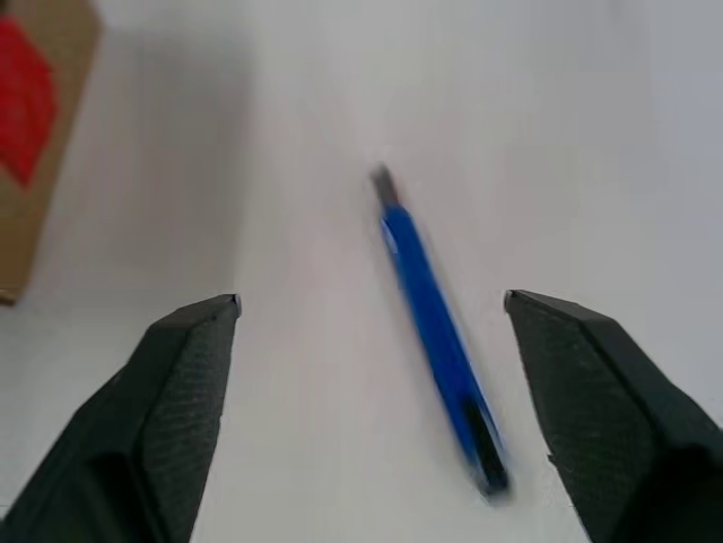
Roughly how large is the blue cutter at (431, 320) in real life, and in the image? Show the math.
Actual span ≈ 13.5 cm
Endpoints: (373, 172), (500, 493)
Apparent span = √((500 - 373)² + (493 - 172)²) = 345 px
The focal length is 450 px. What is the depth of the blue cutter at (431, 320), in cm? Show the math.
Depth = focal length × actual span / apparent span = 450 × 13.5 / 345 = 17.6 cm
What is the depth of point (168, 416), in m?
0.06
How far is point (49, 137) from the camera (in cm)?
18.9
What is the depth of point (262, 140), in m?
0.20
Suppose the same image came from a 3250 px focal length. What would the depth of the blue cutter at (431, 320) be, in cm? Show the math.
Depth = focal length × actual span / apparent span = 3250 × 13.5 / 345 = 127.2 cm
